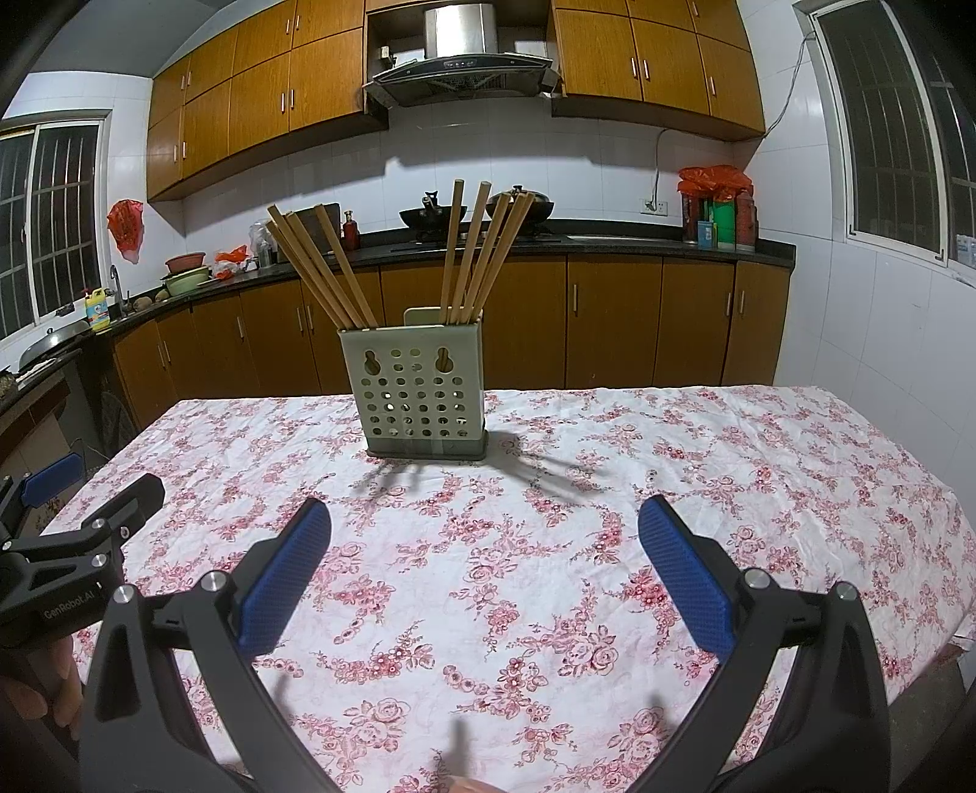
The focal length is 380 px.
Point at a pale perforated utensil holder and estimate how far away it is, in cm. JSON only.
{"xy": [418, 381], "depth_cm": 35.0}
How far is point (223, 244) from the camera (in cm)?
189.0
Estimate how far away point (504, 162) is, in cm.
170.3
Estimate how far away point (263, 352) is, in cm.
161.1
